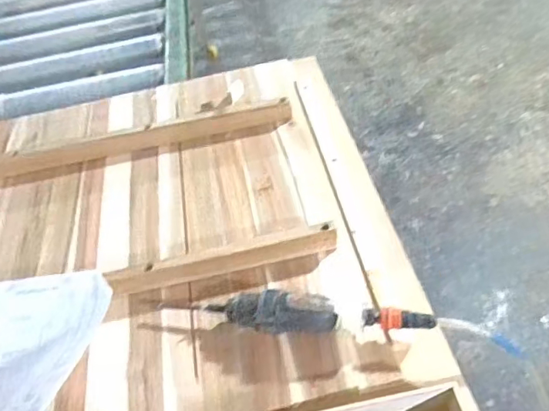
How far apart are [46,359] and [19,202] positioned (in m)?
0.371

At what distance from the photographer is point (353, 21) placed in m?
2.615

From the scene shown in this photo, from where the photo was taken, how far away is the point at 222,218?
0.766 meters

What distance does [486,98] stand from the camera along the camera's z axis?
2078 mm

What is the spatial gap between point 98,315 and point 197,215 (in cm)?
22.6

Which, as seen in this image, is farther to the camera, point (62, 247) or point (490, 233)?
point (490, 233)

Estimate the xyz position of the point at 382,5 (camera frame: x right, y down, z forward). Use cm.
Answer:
(59.4, -109.7, 269.0)

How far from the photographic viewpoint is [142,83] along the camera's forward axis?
1.239m

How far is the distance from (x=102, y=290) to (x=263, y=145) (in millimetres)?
369

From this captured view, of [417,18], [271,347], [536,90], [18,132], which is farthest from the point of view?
[417,18]

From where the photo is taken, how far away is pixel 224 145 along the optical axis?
34.53 inches

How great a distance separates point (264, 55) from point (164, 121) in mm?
1729

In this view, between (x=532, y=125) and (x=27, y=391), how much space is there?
1984 millimetres

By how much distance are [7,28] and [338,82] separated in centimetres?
137.2

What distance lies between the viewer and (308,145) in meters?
0.842

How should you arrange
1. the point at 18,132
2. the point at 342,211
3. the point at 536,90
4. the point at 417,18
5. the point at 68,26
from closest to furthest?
the point at 342,211, the point at 18,132, the point at 68,26, the point at 536,90, the point at 417,18

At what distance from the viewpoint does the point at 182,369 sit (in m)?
0.605

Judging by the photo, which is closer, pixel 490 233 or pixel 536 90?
pixel 490 233

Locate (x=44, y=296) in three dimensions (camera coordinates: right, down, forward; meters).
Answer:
(-0.305, 0.121, 0.649)

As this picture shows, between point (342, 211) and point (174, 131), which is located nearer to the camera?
point (342, 211)

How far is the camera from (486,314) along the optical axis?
4.876 feet

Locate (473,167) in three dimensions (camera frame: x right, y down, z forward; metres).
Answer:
(0.754, -0.144, 1.855)

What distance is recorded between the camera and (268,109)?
880mm
